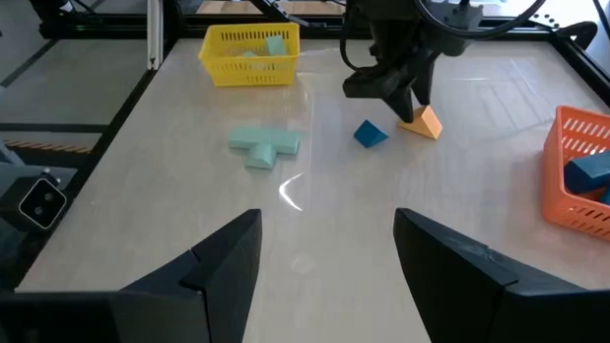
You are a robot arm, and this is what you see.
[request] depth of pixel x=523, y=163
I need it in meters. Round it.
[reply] I'd estimate 0.40 meters.
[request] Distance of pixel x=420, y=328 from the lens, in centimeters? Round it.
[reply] I'd say 28 centimeters.
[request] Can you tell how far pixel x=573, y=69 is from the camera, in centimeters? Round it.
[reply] Looks like 53 centimeters.
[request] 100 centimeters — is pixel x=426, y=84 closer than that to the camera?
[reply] Yes
